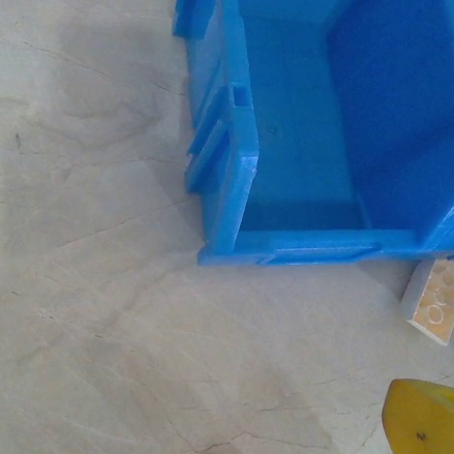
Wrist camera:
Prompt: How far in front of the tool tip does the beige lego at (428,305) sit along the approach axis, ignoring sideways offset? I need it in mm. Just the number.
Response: 176

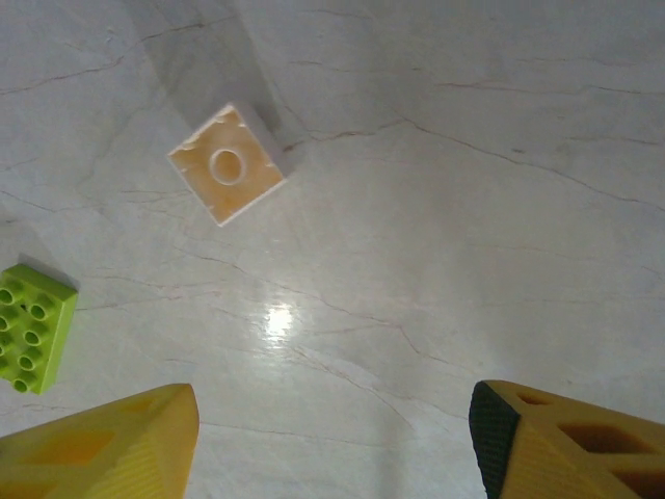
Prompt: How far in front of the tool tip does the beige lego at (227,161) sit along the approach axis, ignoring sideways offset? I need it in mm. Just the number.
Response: 74

